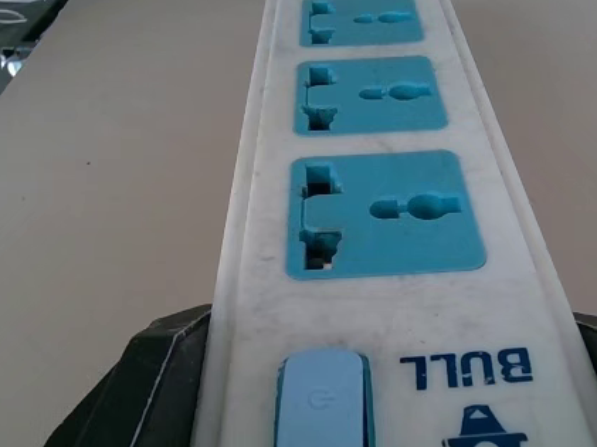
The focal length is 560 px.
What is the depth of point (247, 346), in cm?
8.3
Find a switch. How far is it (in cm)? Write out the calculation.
Pixel: (318, 417)
Opposite edges: (275, 416), (367, 416)
Apparent size = 367 - 275 = 92 px
Actual size ~ 1.2 cm
Depth = focal length * actual size / apparent size = 560 * 1.2 / 92 = 7.3 cm
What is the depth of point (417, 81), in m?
0.133
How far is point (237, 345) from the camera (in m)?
0.083
